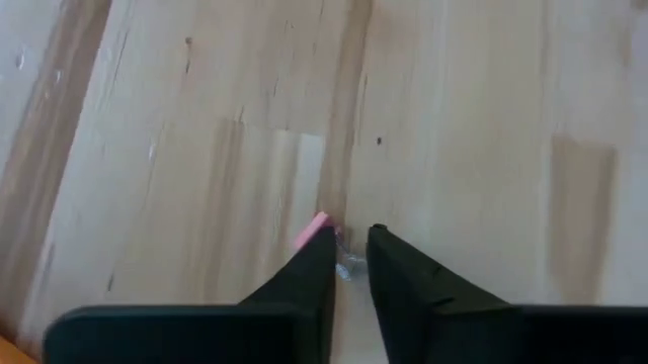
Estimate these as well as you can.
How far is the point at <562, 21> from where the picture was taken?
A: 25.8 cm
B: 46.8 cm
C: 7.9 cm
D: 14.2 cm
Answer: D
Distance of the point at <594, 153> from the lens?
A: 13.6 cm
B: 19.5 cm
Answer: A
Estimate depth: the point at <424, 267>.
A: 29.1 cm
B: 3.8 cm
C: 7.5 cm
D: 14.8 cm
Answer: C
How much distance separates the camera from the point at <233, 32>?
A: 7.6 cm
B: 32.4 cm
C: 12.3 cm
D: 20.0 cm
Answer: C
